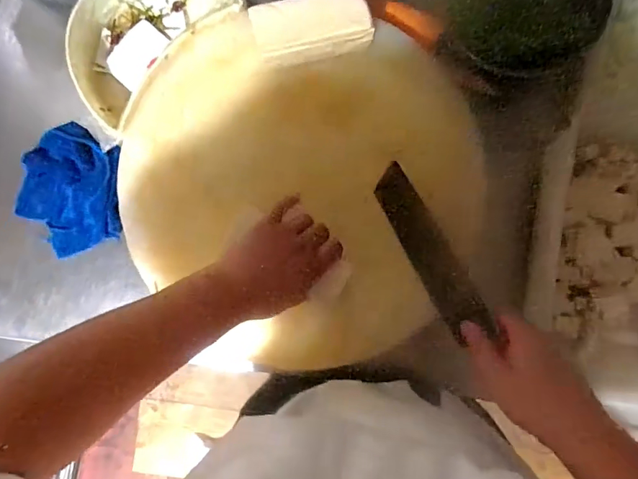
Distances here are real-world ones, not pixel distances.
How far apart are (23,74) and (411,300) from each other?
0.615 metres

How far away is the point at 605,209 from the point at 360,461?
0.482 metres

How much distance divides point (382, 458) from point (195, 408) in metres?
1.257

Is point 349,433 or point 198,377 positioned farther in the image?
point 198,377

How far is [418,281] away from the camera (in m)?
0.586

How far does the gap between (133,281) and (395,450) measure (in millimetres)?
444

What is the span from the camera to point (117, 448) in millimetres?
1385

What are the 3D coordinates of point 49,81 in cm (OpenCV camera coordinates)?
(-38.3, -22.4, 63.5)

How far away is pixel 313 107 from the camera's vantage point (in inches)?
23.15

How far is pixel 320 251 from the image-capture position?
1.589 feet

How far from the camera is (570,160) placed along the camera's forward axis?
617 mm

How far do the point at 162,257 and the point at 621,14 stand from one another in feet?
2.247

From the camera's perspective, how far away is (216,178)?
54.4 centimetres

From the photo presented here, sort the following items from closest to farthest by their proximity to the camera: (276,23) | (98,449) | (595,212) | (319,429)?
(319,429)
(276,23)
(595,212)
(98,449)

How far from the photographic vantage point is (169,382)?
141.3 cm

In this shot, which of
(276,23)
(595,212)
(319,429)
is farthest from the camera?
(595,212)

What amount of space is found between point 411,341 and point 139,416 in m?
1.151

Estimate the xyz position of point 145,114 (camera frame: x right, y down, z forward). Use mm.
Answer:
(-219, -159, 569)

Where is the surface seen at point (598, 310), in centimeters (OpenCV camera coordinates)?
(37.7, 9.5, 61.9)

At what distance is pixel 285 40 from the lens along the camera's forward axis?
545 mm

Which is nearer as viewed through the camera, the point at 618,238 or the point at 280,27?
the point at 280,27

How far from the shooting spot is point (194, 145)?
0.537 m

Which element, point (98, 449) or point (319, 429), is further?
point (98, 449)
